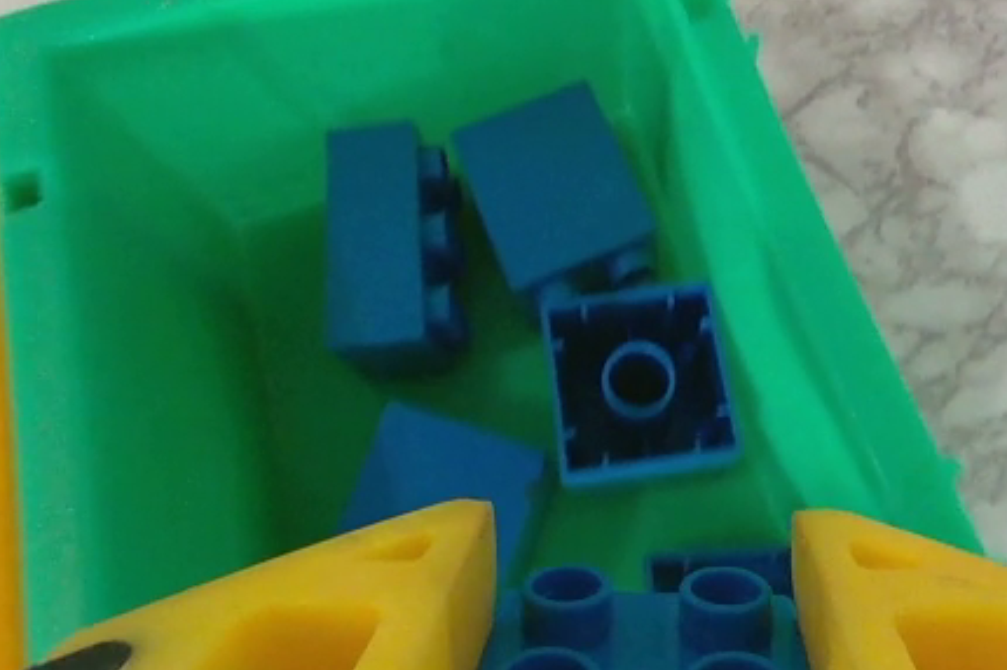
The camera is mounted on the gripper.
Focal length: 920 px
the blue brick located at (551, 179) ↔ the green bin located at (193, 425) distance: 8 centimeters
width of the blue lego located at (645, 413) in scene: 3 centimeters
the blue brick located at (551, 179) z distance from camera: 19 centimeters
